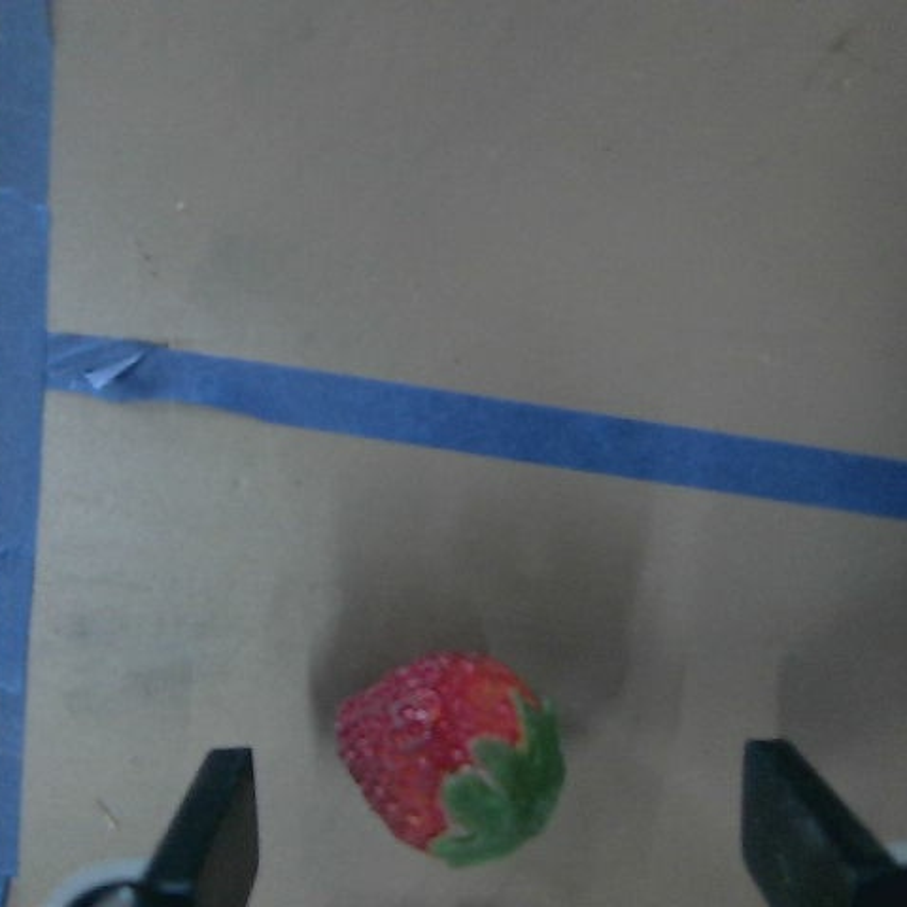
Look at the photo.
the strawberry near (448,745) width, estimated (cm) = 3.2
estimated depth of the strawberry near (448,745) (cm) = 13.2
